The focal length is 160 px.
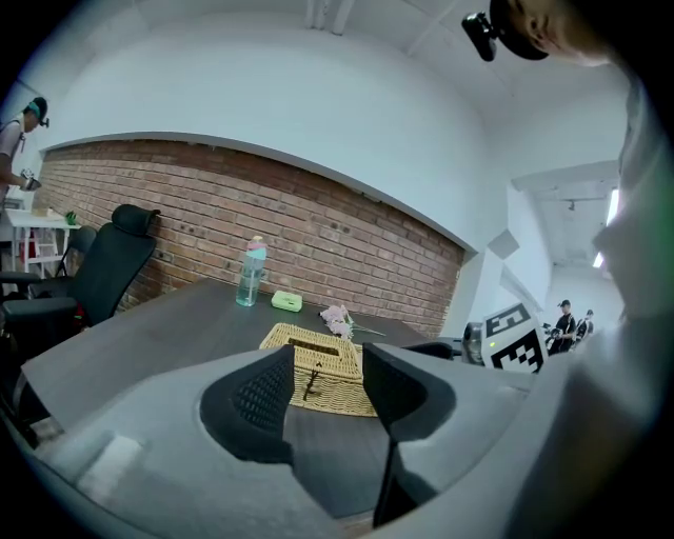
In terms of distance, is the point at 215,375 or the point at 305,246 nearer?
the point at 215,375

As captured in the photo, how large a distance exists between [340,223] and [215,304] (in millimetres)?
704

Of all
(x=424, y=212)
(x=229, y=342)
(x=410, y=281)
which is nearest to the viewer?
(x=229, y=342)

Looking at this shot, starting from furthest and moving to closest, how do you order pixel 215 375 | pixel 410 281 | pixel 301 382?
pixel 410 281 > pixel 301 382 > pixel 215 375

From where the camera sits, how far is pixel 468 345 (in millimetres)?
151

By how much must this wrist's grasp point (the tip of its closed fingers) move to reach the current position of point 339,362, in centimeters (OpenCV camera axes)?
(-0.1, 11.9, 15.3)

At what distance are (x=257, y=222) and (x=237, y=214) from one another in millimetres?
116

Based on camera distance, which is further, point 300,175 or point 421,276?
point 421,276

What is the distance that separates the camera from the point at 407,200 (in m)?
0.797

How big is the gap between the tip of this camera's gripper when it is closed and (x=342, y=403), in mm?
235

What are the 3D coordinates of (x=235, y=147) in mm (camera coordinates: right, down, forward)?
(-506, -607, 608)

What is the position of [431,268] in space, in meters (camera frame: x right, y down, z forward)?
(0.702, 0.009, 1.066)

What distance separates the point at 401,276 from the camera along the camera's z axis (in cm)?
100.3

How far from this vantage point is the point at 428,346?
0.205 meters

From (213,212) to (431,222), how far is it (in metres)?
1.255

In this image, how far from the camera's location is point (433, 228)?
966 millimetres

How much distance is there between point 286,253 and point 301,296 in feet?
0.809

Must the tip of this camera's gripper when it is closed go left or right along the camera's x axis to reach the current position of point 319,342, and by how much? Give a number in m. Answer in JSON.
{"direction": "left", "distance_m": 0.043}

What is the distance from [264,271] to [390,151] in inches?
37.18

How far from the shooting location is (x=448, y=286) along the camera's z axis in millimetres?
1143

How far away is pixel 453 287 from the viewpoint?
1165 millimetres

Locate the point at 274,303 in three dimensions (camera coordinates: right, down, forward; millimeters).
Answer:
(-264, 155, 649)

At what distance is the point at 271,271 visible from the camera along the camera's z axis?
792 millimetres

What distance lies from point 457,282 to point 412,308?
0.535 meters

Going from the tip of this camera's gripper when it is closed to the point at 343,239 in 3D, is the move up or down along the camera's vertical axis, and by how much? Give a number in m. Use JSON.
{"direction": "up", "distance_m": 0.212}

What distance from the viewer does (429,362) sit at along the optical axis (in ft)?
0.243
